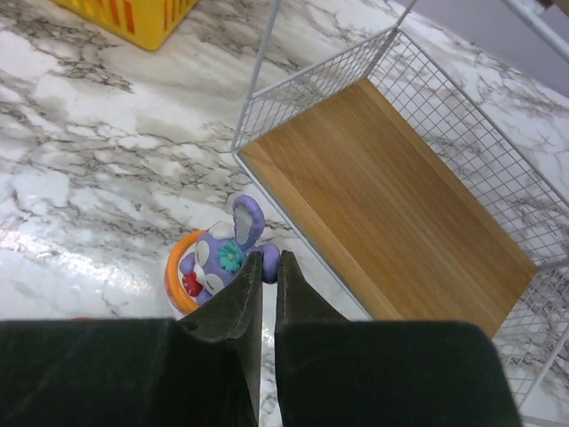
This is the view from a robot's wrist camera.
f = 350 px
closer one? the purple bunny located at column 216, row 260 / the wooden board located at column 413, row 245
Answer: The purple bunny.
